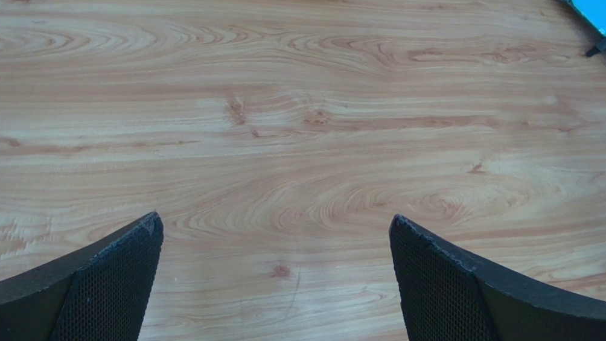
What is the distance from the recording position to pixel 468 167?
1.526 ft

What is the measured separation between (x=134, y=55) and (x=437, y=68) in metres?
0.364

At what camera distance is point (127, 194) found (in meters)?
0.349

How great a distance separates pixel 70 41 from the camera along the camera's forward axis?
386 millimetres

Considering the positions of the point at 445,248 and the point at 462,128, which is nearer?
the point at 445,248

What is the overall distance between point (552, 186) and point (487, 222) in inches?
4.44

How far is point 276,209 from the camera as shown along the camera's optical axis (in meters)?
0.383

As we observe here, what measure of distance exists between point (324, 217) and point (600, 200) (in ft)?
1.187

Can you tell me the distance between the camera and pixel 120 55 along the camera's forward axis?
0.396m

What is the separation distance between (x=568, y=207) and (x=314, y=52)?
354 mm

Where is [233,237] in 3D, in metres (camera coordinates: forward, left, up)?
(0.362, 0.065, -0.063)

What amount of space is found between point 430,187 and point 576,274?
0.191 meters

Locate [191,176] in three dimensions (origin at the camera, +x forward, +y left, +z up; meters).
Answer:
(0.371, 0.108, -0.006)

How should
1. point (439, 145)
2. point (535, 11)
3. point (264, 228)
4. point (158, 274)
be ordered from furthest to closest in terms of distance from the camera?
point (535, 11) > point (439, 145) > point (264, 228) > point (158, 274)

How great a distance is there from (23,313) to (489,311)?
0.289 ft

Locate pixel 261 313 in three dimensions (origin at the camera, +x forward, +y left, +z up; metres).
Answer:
(0.345, 0.037, -0.127)

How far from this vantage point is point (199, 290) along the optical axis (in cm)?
33.7

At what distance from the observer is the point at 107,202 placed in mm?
341

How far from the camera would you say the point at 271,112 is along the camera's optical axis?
1.380ft

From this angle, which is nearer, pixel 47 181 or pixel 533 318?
pixel 533 318

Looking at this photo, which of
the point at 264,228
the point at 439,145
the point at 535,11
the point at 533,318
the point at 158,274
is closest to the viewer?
the point at 533,318

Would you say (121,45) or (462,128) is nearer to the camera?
(121,45)

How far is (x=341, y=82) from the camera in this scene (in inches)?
18.09
